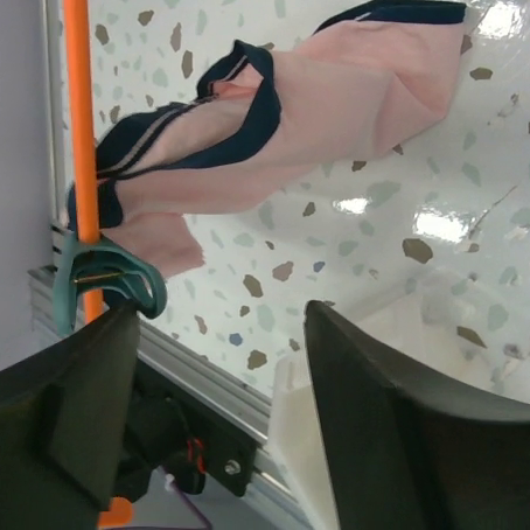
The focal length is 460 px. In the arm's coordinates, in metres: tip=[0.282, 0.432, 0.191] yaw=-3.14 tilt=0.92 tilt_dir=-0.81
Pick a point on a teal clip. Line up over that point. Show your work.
Teal clip: at (105, 266)
Spot straight below the gripper: (419, 231)
Offset right in the picture ≈ -0.037 m
Offset up in the picture ≈ 0.012 m (as if seen from straight overhead; perspective puts the point's pixel below the landing spot)
Picture right, in the arm's axes = (cos(yaw), sin(yaw)) = (cos(-3.14), sin(-3.14)) = (-1.000, -0.002)
Picture up, in the arm's axes = (-sin(yaw), cos(yaw)) = (0.002, -1.000)
Move = offset right × picture right + offset up × picture up = -0.037 × (-1.000, -0.002) + 0.012 × (0.002, -1.000) = (0.037, -0.012) m
Goal = tip + move = (0.282, 0.432) + (0.037, -0.012) = (0.319, 0.420) m
Length of the move = √(0.037² + (-0.012)²) = 0.039 m
Lined up before the move (within 0.02 m)? 0.039 ≥ 0.02, so no
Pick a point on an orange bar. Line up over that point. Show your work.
Orange bar: at (82, 120)
Spot straight below the gripper: (419, 231)
Offset right in the picture ≈ -0.032 m
Offset up in the picture ≈ 0.060 m
Picture right, in the arm's axes = (cos(yaw), sin(yaw)) = (cos(-3.14), sin(-3.14)) = (-1.000, -0.002)
Picture up, in the arm's axes = (-sin(yaw), cos(yaw)) = (0.002, -1.000)
Move = offset right × picture right + offset up × picture up = -0.032 × (-1.000, -0.002) + 0.060 × (0.002, -1.000) = (0.032, -0.060) m
Goal = tip + move = (0.282, 0.432) + (0.032, -0.060) = (0.314, 0.372) m
Length of the move = √(0.032² + (-0.060)²) = 0.068 m
Lined up before the move (within 0.02 m)? 0.068 ≥ 0.02, so no
